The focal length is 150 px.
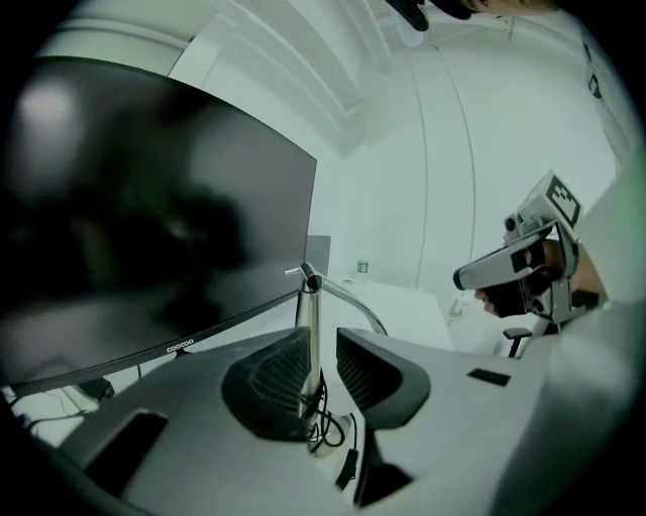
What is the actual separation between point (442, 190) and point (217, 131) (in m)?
1.067

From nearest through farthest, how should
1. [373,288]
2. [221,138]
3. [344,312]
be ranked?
1. [221,138]
2. [344,312]
3. [373,288]

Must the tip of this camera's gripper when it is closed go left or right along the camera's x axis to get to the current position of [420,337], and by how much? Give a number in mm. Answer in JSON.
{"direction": "right", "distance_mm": 278}

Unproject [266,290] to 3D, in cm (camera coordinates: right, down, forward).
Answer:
(-11.8, 7.0, 30.1)

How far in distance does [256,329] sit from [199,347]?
0.153m

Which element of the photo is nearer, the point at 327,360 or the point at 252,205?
the point at 252,205

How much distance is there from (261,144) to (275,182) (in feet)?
0.233

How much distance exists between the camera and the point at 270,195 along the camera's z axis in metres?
0.255

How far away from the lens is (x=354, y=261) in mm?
1041

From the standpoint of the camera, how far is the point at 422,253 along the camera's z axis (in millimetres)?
838

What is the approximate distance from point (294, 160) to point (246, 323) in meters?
0.433

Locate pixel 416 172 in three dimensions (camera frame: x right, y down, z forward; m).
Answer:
(0.578, -0.529, 0.797)

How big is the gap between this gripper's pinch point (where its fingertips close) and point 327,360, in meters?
0.267

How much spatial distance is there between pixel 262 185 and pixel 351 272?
89.6 centimetres

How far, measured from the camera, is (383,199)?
918mm

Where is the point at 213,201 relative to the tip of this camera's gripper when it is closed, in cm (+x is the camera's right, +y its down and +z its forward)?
(-15.7, -12.9, 6.2)

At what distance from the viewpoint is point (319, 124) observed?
0.650m

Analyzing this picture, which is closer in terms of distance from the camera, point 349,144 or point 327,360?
point 327,360

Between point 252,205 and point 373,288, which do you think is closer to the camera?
point 252,205

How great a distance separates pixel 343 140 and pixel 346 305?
1047 millimetres

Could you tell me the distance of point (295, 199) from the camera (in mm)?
316

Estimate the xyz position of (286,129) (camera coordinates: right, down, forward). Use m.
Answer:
(-0.149, -0.506, 0.489)

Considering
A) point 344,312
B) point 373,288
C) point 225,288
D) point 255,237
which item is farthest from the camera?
point 373,288

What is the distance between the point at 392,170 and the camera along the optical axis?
2.836 feet

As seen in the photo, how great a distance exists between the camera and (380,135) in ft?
2.791

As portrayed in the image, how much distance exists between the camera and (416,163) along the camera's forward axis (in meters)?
0.787

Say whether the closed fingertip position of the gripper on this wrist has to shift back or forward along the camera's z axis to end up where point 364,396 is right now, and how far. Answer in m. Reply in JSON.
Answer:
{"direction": "back", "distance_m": 0.045}
